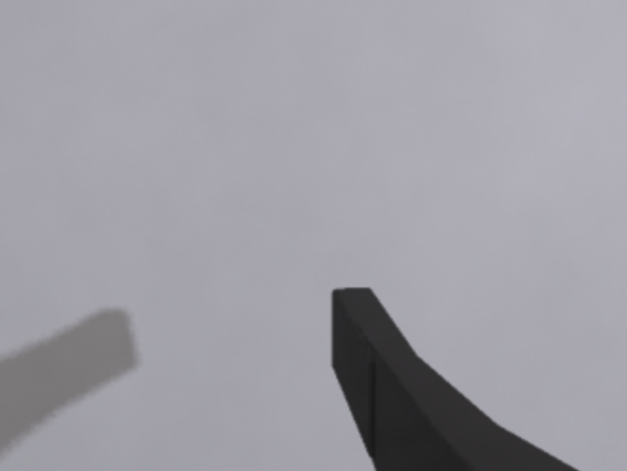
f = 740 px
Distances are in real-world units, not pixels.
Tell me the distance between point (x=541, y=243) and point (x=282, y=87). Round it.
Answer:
about 9 cm
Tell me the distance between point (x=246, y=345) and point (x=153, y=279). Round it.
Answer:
about 3 cm
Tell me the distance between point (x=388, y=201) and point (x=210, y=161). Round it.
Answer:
about 5 cm
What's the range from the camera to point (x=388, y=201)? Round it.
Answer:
about 22 cm
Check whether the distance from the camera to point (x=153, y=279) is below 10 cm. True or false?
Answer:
false
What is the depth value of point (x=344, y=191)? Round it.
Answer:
about 22 cm
